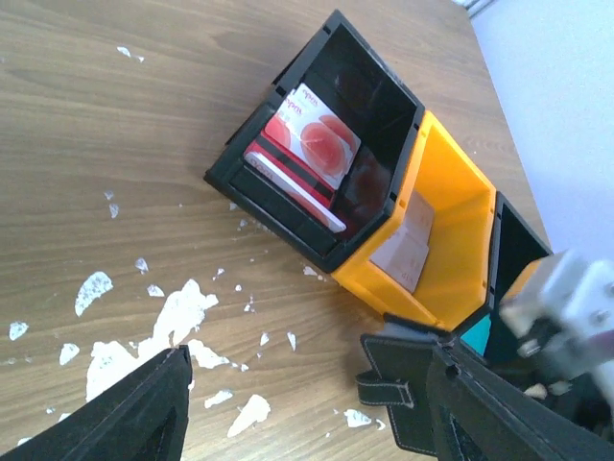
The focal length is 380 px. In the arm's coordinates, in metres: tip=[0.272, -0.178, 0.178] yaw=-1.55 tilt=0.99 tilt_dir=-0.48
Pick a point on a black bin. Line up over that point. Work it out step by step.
Black bin: at (373, 85)
Where the gripper would land: (142, 378)
Error right in the picture ≈ 0.152 m
Error up in the picture ≈ 0.251 m
Picture right, in the arm's axes = (cos(yaw), sin(yaw)) = (cos(-1.55), sin(-1.55)) = (0.021, -1.000)
Picture up, in the arm's axes = (-sin(yaw), cos(yaw)) = (1.000, 0.021)
Move = error right × picture right + error up × picture up = 0.152 × (0.021, -1.000) + 0.251 × (1.000, 0.021) = (0.254, -0.147) m
Goal = tip + move = (0.272, -0.178) + (0.254, -0.147) = (0.526, -0.325) m
Distance to move = √(0.254² + (-0.147)²) = 0.293 m
Lined up already (within 0.02 m)? 0.293 ≥ 0.02, so no
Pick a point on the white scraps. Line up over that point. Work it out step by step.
White scraps: at (182, 317)
Where the gripper would land: (142, 378)
Error right in the picture ≈ 0.021 m
Error up in the picture ≈ 0.038 m
Picture right, in the arm's axes = (cos(yaw), sin(yaw)) = (cos(-1.55), sin(-1.55)) = (0.021, -1.000)
Picture up, in the arm's axes = (-sin(yaw), cos(yaw)) = (1.000, 0.021)
Move = error right × picture right + error up × picture up = 0.021 × (0.021, -1.000) + 0.038 × (1.000, 0.021) = (0.038, -0.020) m
Goal = tip + move = (0.272, -0.178) + (0.038, -0.020) = (0.310, -0.198) m
Distance to move = √(0.038² + (-0.020)²) = 0.043 m
Lined up already (within 0.02 m)? 0.043 ≥ 0.02, so no
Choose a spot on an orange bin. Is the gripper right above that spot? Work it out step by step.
Orange bin: at (451, 192)
Where the gripper would land: (142, 378)
Error right in the picture ≈ 0.280 m
Error up in the picture ≈ 0.186 m
Picture right, in the arm's axes = (cos(yaw), sin(yaw)) = (cos(-1.55), sin(-1.55)) = (0.021, -1.000)
Picture up, in the arm's axes = (-sin(yaw), cos(yaw)) = (1.000, 0.021)
Move = error right × picture right + error up × picture up = 0.280 × (0.021, -1.000) + 0.186 × (1.000, 0.021) = (0.192, -0.276) m
Goal = tip + move = (0.272, -0.178) + (0.192, -0.276) = (0.464, -0.454) m
Distance to move = √(0.192² + (-0.276)²) = 0.336 m
Lined up (within 0.02 m)? 0.336 ≥ 0.02, so no
